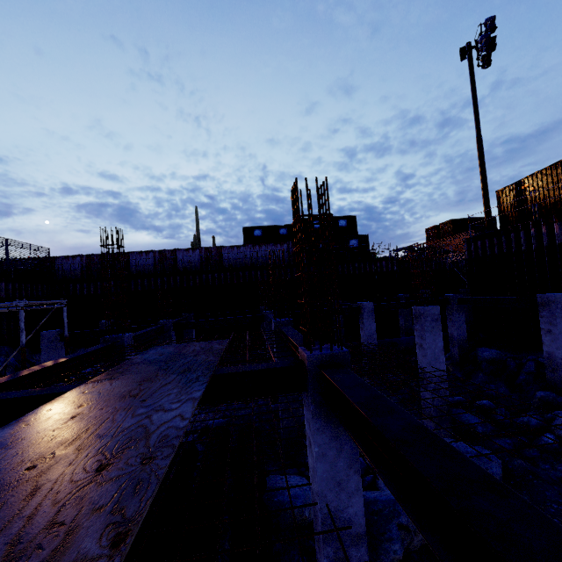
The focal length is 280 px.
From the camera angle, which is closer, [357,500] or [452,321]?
[357,500]

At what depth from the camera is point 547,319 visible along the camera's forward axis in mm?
10234

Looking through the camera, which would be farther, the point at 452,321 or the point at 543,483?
the point at 452,321

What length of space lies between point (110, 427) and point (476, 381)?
14.6m

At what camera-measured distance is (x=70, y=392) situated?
3365 mm

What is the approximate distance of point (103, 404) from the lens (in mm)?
2846

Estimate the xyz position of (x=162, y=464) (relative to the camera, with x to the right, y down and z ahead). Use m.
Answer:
(-0.72, 1.11, 1.70)

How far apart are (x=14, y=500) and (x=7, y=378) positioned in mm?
4286

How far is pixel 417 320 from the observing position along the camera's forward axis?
9.70m

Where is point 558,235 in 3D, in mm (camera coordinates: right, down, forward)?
(11722, -1907, 11852)

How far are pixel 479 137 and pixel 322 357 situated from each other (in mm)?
18978

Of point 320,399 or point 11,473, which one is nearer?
point 11,473

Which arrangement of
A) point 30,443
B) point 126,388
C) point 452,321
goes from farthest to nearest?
point 452,321, point 126,388, point 30,443

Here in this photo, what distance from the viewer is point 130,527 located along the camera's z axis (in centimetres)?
125

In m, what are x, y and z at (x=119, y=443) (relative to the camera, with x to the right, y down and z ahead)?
(-1.16, 1.16, 2.02)

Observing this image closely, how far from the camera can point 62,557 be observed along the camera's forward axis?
112cm

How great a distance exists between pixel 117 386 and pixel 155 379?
0.43 metres

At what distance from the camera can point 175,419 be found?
2.34 meters

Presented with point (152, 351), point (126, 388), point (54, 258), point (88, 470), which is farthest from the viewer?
point (54, 258)

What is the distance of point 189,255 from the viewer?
2322 centimetres

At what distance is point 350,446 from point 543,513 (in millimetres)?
2912

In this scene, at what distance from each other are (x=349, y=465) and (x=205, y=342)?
376 cm

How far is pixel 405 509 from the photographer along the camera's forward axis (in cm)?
171
